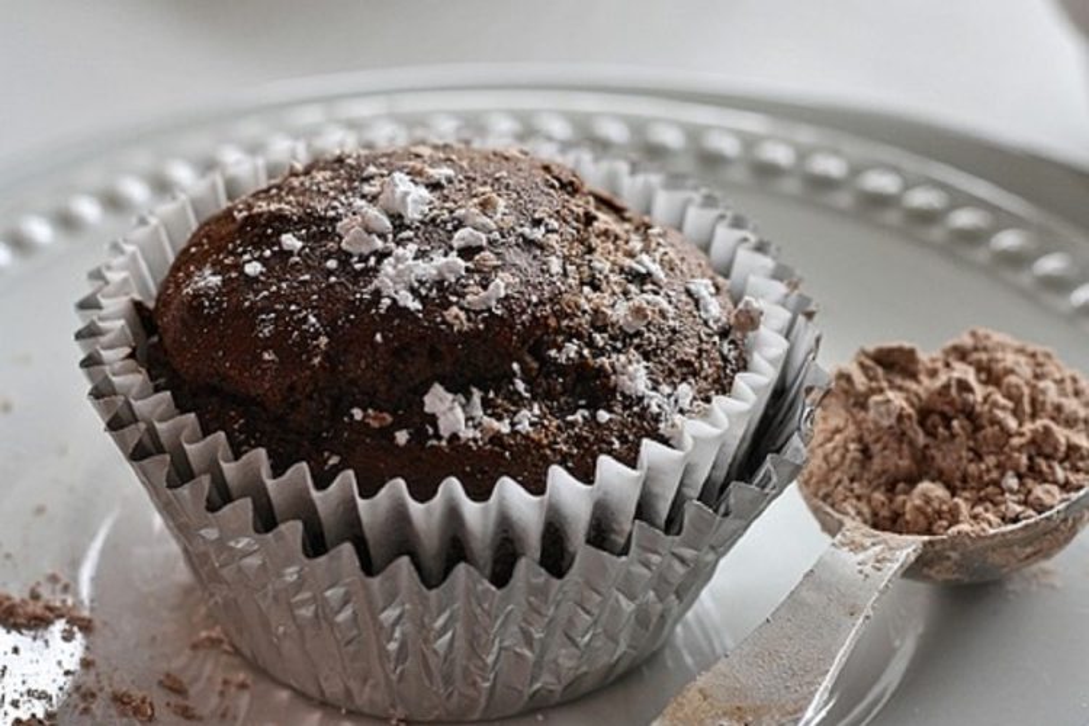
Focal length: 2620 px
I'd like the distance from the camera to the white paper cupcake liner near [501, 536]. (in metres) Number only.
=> 0.252
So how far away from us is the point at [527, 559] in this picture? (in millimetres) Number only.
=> 247
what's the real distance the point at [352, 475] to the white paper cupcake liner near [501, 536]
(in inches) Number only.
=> 0.6
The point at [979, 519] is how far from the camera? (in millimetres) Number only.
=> 270
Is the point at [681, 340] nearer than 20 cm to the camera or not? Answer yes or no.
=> No.
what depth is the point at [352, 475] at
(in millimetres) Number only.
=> 247
